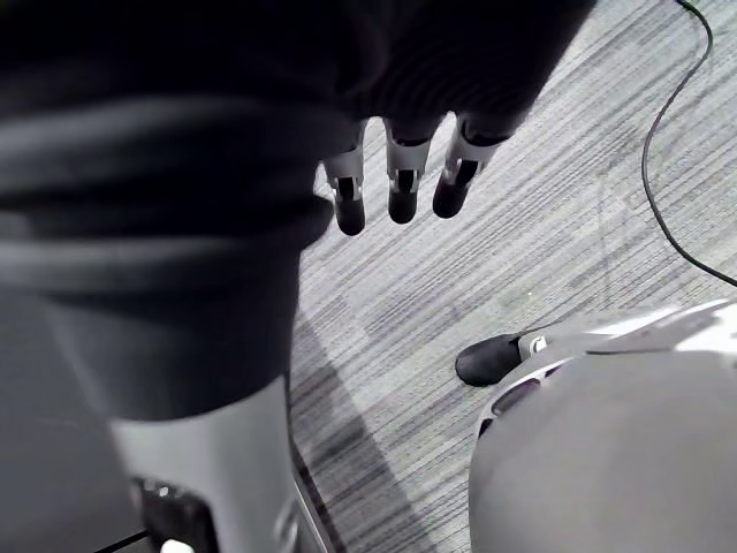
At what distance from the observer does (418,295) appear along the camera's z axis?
636 millimetres

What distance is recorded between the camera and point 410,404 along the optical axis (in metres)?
0.61

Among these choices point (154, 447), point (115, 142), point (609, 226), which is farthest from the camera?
point (609, 226)

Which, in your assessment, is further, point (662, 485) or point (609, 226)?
point (609, 226)

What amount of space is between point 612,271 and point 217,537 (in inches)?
24.69

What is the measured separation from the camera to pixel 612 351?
0.18 m

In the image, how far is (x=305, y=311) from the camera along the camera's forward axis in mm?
717

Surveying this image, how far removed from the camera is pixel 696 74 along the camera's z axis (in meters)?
0.54

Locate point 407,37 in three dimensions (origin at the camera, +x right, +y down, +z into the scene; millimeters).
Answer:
(7, -35, 49)

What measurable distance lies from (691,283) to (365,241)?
50.9 cm

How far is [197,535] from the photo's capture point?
0.07 m

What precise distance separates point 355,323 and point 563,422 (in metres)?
0.53

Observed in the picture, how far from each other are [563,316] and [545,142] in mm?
295

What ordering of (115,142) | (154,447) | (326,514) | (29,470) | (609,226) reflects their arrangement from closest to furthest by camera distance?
1. (115,142)
2. (154,447)
3. (29,470)
4. (609,226)
5. (326,514)

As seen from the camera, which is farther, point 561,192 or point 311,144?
point 561,192

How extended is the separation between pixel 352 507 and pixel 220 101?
2.363 ft

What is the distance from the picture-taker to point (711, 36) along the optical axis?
53.9cm

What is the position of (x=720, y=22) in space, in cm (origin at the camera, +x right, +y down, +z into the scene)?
(59.2, -43.5, 53.7)

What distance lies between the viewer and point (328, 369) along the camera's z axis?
0.68 meters

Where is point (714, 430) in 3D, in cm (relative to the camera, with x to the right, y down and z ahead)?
(11.5, 4.5, 11.0)

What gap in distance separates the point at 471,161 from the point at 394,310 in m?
0.52

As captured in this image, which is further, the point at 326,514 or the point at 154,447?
the point at 326,514

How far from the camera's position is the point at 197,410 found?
0.204 feet
